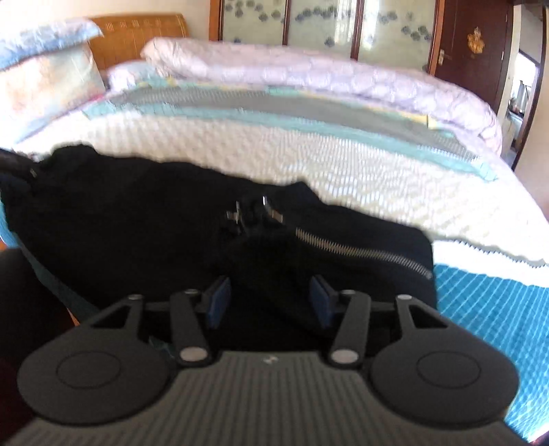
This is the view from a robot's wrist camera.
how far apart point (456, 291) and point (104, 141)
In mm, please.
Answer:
~670 mm
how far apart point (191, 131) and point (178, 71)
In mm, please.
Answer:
~898 mm
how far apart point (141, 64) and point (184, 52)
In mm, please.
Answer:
~238 mm
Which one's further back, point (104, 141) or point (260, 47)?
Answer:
Point (260, 47)
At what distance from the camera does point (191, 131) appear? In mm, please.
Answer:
~509 mm
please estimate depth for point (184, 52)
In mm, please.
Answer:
~1100 mm
